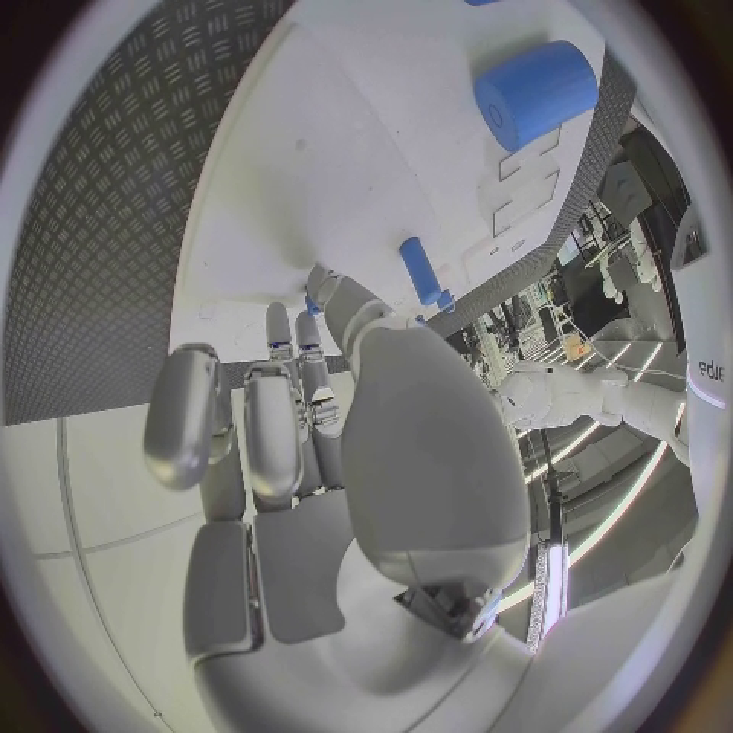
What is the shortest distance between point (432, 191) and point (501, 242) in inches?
5.66

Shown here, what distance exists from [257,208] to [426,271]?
0.104 meters

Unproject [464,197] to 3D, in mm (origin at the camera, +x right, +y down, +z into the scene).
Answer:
(80, -101, 122)

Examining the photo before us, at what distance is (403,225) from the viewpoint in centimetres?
12.4

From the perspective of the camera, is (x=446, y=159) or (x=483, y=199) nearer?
(x=446, y=159)

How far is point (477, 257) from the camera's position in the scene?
0.207 m

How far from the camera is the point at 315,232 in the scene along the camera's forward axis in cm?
10.3

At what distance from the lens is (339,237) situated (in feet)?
0.374

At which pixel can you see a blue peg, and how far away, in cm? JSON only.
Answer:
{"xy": [419, 271], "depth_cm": 12.8}

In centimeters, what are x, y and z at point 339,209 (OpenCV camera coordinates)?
(-1.0, -6.6, 9.6)

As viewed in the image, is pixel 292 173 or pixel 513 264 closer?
pixel 292 173

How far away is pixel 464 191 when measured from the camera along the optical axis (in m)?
0.117

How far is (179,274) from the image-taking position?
0.279 feet

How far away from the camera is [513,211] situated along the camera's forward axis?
0.403 ft

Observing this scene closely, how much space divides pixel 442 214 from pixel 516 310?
0.801 meters

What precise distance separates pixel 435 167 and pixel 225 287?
142mm

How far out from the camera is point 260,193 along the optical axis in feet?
0.227

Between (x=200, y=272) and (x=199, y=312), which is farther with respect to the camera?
(x=199, y=312)
